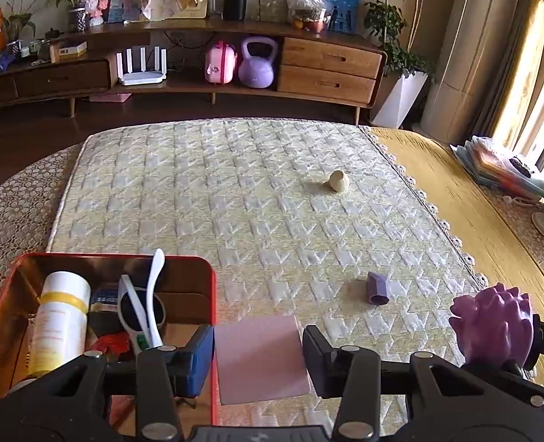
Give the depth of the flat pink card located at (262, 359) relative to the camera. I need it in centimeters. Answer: That's 12.0 centimeters.
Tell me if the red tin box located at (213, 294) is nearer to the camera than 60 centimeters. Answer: Yes
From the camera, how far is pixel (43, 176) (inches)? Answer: Pixel (43, 176) sits about 16.9 inches away.
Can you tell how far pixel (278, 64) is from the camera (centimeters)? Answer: That's 153.3 centimeters.
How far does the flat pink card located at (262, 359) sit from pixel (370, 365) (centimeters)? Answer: About 4.9 centimeters apart.
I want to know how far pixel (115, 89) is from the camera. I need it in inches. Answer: Maybe 59.2 inches.
